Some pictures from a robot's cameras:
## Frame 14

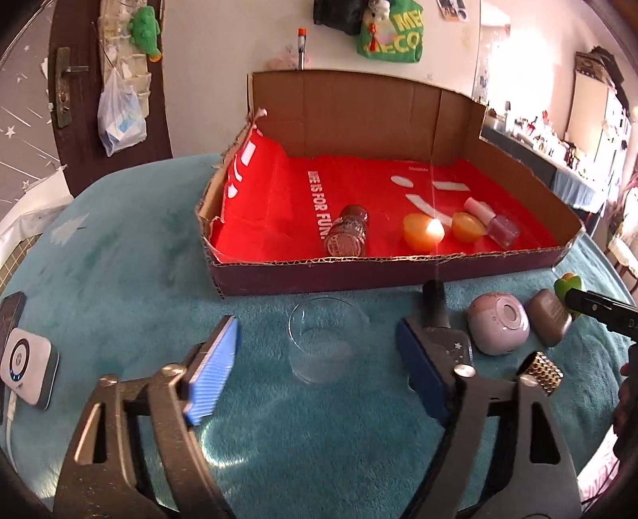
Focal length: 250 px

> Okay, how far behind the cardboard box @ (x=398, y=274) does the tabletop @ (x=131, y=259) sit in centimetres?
Approximately 3.1 cm
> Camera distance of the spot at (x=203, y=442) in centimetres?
Approximately 8.6 cm
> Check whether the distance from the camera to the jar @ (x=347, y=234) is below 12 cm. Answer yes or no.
No
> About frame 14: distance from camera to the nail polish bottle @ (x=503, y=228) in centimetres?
Approximately 20.6 cm
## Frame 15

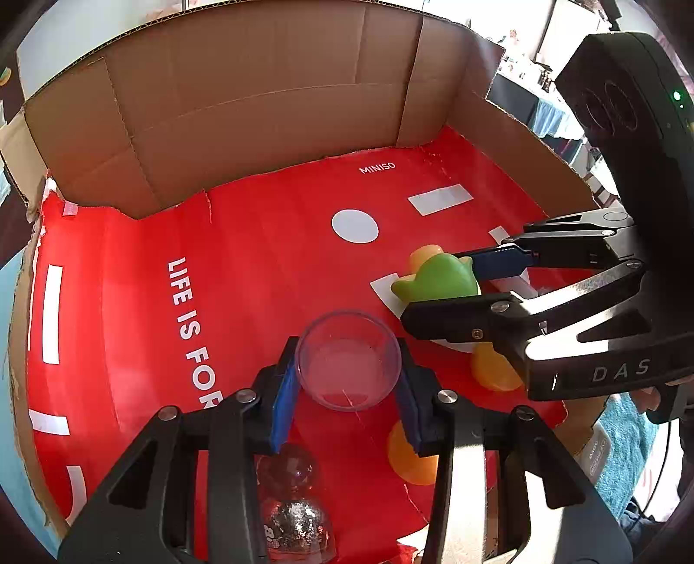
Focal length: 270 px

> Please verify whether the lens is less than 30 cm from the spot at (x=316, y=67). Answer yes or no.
Yes
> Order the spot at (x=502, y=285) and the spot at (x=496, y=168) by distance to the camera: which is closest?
The spot at (x=502, y=285)
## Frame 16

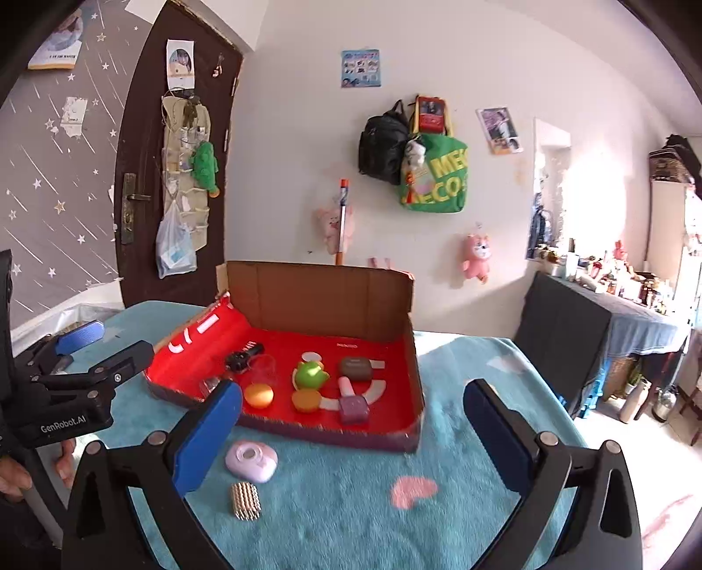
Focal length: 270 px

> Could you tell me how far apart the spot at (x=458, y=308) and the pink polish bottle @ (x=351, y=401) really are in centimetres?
Approximately 127.9 cm
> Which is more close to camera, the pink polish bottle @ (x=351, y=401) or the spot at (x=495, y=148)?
The pink polish bottle @ (x=351, y=401)
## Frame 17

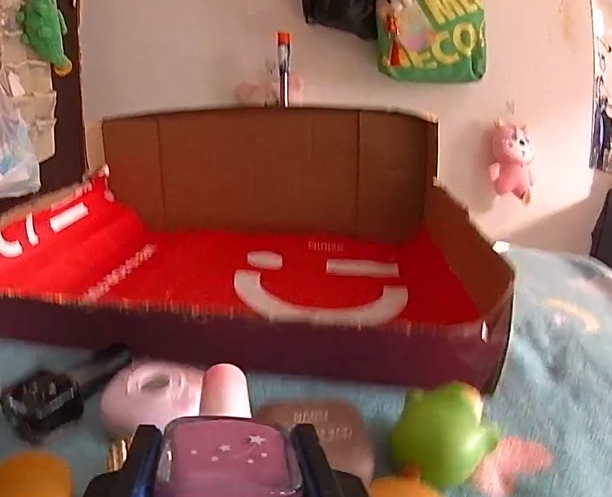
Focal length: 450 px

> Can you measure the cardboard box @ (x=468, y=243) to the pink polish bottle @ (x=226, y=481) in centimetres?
Approximately 24.0 cm
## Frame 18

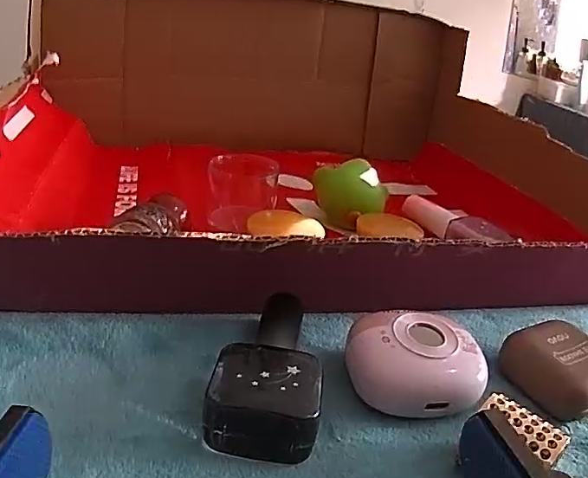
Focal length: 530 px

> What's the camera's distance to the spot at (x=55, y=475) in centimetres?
Approximately 12.8 cm
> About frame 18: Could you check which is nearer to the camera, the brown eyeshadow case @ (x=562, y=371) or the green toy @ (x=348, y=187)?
The brown eyeshadow case
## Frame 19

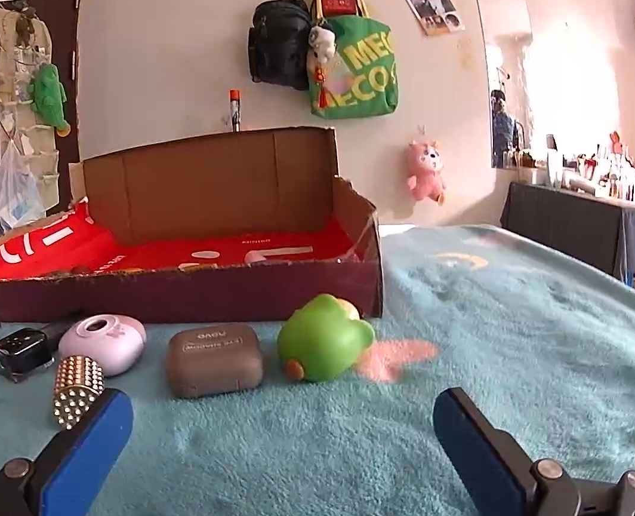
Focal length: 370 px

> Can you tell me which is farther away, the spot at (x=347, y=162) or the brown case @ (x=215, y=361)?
The spot at (x=347, y=162)
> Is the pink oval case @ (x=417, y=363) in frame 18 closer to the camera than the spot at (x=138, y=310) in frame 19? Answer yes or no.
Yes
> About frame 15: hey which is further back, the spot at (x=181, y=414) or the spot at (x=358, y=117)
The spot at (x=358, y=117)
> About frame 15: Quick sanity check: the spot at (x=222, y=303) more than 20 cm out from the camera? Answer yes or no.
No
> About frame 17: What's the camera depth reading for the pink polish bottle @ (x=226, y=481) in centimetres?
Approximately 8.6 cm
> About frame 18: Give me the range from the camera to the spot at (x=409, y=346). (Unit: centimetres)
Approximately 17.5 cm
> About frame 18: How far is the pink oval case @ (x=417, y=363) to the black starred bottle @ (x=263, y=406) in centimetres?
Approximately 5.6 cm
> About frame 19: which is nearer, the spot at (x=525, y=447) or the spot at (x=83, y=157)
The spot at (x=525, y=447)
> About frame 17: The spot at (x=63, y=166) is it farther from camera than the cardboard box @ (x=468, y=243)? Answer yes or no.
Yes
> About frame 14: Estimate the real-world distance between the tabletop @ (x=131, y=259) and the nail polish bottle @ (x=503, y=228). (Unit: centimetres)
Approximately 37.0 cm
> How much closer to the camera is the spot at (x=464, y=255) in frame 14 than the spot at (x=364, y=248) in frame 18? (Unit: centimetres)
7.1 cm
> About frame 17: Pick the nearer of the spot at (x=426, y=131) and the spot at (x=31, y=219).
The spot at (x=31, y=219)
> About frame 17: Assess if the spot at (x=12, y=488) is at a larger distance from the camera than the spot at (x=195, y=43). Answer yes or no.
No
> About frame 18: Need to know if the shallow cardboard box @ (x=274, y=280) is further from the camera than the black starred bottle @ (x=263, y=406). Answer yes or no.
Yes
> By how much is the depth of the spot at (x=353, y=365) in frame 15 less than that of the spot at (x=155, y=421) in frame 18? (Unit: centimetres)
4.2 cm
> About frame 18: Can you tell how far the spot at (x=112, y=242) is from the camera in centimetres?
Approximately 18.2 cm
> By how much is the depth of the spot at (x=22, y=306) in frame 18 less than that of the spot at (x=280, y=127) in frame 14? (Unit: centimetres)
11.9 cm
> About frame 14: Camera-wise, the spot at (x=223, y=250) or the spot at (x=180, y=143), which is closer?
The spot at (x=223, y=250)
